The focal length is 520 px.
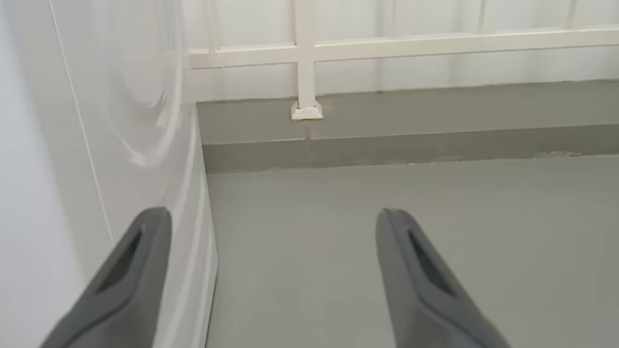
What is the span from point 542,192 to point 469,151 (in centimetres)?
16.0

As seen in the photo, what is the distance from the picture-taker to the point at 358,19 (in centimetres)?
111.7

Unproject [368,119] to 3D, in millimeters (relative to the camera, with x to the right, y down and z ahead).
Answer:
(124, -116, 1118)

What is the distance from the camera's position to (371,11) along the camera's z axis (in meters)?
1.109

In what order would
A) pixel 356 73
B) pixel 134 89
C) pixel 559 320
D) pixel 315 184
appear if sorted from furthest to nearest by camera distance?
pixel 356 73 > pixel 315 184 > pixel 559 320 > pixel 134 89

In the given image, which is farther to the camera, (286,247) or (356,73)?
(356,73)

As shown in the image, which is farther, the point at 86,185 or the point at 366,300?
the point at 366,300

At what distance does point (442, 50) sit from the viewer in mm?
1058

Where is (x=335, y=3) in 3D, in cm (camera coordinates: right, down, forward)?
(5.6, -36.4, 109.6)

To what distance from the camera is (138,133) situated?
0.416 meters

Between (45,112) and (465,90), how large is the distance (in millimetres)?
1090

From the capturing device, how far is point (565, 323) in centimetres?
71.2

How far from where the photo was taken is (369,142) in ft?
3.493

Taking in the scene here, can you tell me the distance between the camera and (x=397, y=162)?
1.071 metres

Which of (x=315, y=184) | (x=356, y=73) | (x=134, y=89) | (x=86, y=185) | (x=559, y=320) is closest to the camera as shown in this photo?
(x=86, y=185)

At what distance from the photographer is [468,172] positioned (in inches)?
40.65

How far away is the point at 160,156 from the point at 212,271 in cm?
31.0

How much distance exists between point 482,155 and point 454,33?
254 millimetres

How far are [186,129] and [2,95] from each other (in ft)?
1.201

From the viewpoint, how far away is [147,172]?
43.7cm

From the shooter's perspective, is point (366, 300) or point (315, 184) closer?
point (366, 300)

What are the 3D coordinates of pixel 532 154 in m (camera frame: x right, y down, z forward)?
(0.440, -0.040, 1.074)

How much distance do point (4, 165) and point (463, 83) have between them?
1.120m
